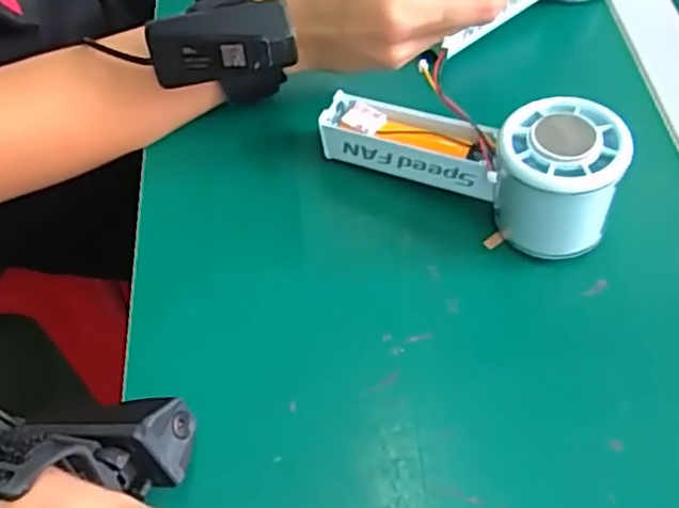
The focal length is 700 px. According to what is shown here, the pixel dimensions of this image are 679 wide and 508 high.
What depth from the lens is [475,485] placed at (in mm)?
291

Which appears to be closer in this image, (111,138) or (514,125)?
(514,125)

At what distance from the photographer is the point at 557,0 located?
45.8cm

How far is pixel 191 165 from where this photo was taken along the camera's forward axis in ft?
1.310

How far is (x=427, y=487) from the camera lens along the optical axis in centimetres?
29.1

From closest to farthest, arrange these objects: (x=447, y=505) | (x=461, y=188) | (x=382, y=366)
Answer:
(x=447, y=505)
(x=382, y=366)
(x=461, y=188)

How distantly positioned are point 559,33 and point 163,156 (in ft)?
0.884

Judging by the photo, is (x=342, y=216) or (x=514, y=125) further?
(x=342, y=216)

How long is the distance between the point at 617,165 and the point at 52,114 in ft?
0.898

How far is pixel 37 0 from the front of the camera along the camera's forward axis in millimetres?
495

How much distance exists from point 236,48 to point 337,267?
0.384 ft

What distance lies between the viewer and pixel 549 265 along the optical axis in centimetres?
34.8

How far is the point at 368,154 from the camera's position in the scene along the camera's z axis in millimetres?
371

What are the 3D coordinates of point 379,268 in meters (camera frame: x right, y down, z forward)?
(0.020, 0.007, 0.353)

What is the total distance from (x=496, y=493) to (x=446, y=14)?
22.6cm

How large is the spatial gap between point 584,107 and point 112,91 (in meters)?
0.234

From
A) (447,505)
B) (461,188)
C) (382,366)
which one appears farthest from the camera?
(461,188)

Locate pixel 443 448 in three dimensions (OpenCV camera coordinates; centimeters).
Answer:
(4.4, 8.3, 30.0)

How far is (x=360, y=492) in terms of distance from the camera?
0.291 m

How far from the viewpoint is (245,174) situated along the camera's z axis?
0.396 metres

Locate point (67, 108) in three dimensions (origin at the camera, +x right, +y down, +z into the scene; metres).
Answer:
(-0.138, -0.074, 0.358)

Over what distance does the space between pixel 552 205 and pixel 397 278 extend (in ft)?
0.270
